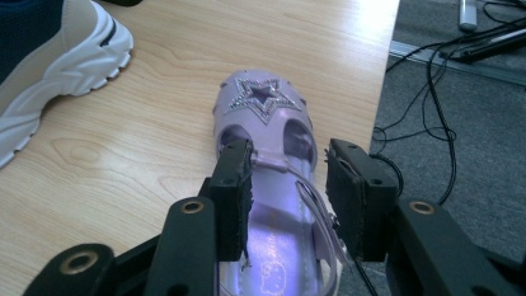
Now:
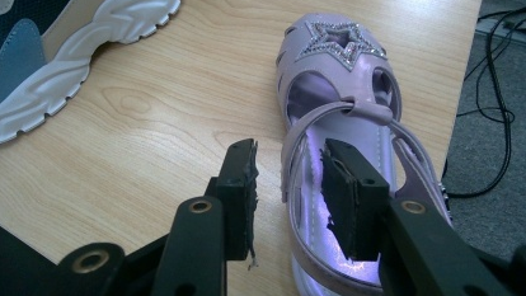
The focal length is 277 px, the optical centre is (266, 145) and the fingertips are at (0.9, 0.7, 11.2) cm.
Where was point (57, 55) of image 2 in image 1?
[6, 111]
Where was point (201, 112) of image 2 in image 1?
[147, 159]
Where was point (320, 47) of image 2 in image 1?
[244, 103]
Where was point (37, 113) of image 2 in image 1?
out of view
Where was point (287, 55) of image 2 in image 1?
[219, 108]
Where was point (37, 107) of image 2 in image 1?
out of view
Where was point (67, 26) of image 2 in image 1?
[17, 84]
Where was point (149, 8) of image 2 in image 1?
[99, 64]
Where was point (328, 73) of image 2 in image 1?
[248, 126]
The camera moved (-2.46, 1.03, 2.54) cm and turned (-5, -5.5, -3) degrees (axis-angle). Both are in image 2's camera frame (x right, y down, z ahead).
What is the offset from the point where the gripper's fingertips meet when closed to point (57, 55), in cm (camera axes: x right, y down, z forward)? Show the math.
In image 1: (6, 111)
Lens distortion: small
Without the rotation = (6, 111) rotated by (5, 5.5, 3) degrees = (51, 78)
Disparity in y = 78 − 55 = 23 px
Pixels from centre = 78 − 145 = -67 px
Depth = (focal length × move down − pixels from centre × move ahead) ÷ disparity = (277 × 1.03 − (-67) × 2.54) ÷ 23 = (285.31 − (-170.18)) ÷ 23 = 455.49 ÷ 23 = 19.8 cm
Right of the camera ≈ -15.1 cm
Down from the camera ≈ -6.5 cm
From the fingertips = (right, down, depth) − fingertips = (-15.1, -6.5, 19.8) − (0.9, 0.7, 11.2) = (-16.0, -7.2, 8.6) cm
Between the fingers? no
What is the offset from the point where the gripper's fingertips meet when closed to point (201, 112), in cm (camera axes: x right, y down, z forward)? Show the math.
In image 1: (147, 159)
Lens distortion: small
Without the rotation = (147, 159) rotated by (5, 5.5, 3) degrees = (177, 129)
Disparity in x = 177 − 201 = -24 px
Pixels from centre = 177 − 266 = -89 px
Depth = (focal length × move right − pixels from centre × move ahead) ÷ disparity = (277 × (-2.46) − (-89) × 2.54) ÷ (-24) = (-681.42 − (-226.06)) ÷ (-24) = -455.36 ÷ (-24) = 19.0 cm
Right of the camera = (x − centre x) × depth ÷ focal length = (201 − 266) × 19.0 ÷ 277 = -4.5 cm
Down from the camera = (y − centre y) × depth ÷ focal length = (112 − 145) × 19.0 ÷ 277 = -2.3 cm
From the fingertips = (right, down, depth) − fingertips = (-4.5, -2.3, 19.0) − (0.9, 0.7, 11.2) = (-5.4, -3.0, 7.8) cm
Between the fingers? no
